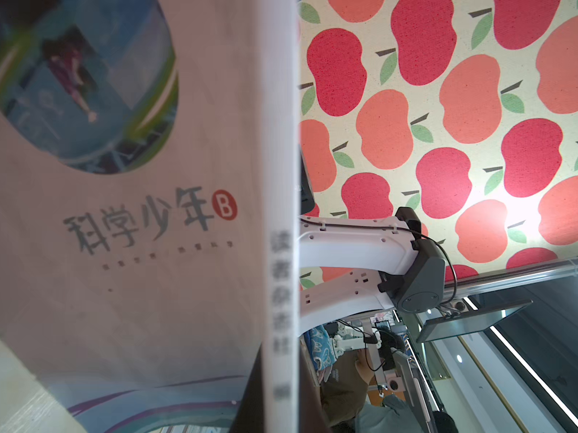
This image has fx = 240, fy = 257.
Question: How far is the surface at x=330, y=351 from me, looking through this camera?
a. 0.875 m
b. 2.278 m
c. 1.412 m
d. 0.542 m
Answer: a.

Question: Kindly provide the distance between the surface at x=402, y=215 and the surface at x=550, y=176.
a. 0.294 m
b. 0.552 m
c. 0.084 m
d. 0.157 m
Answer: b.

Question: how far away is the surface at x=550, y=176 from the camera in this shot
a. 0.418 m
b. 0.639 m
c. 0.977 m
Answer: b.

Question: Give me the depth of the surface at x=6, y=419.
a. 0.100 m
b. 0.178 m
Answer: b.

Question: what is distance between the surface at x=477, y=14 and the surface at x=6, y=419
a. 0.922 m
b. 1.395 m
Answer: a.

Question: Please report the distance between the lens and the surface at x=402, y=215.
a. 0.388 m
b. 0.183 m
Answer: a.

